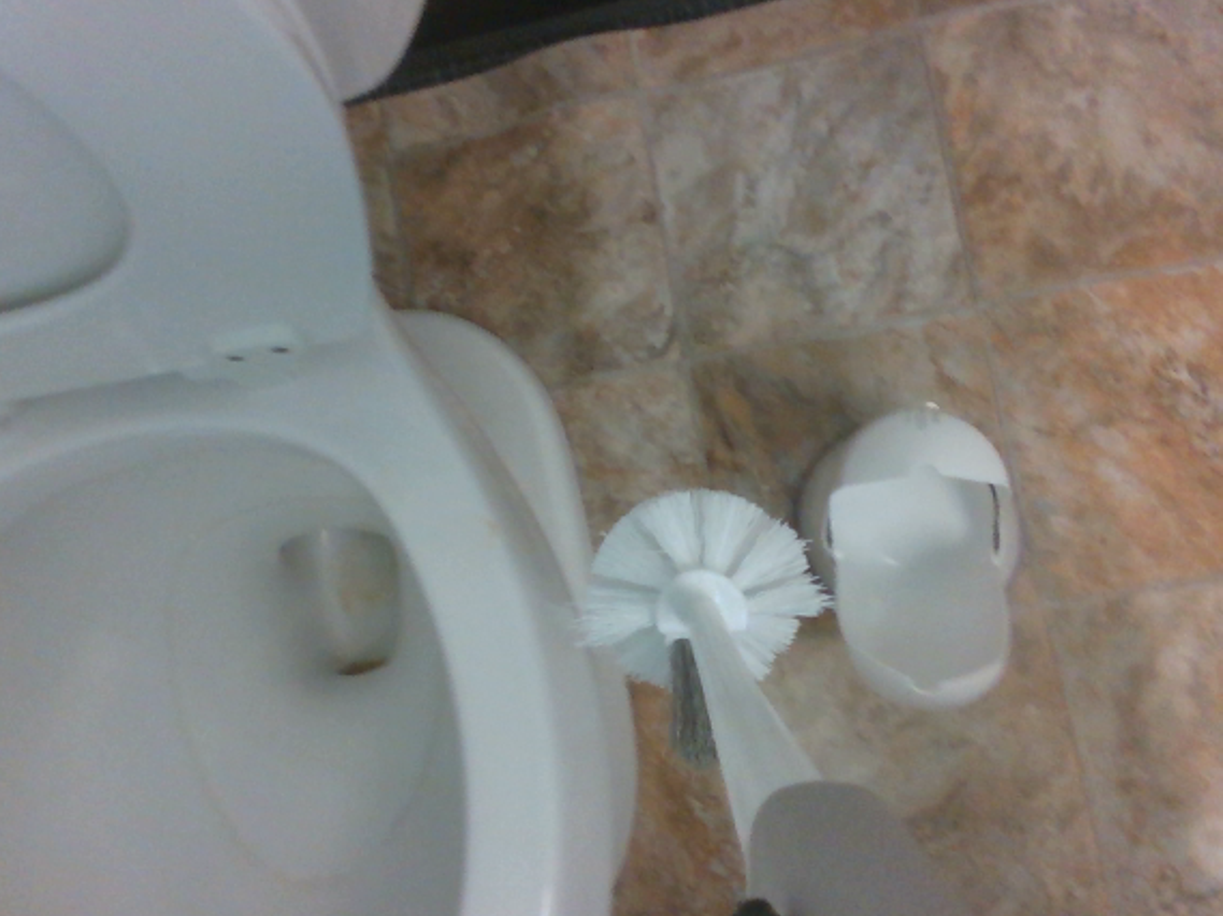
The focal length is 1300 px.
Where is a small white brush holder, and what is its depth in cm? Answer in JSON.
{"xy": [910, 519], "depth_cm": 79.6}
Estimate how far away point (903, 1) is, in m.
0.902
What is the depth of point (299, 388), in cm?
55.7
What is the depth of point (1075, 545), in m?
0.826
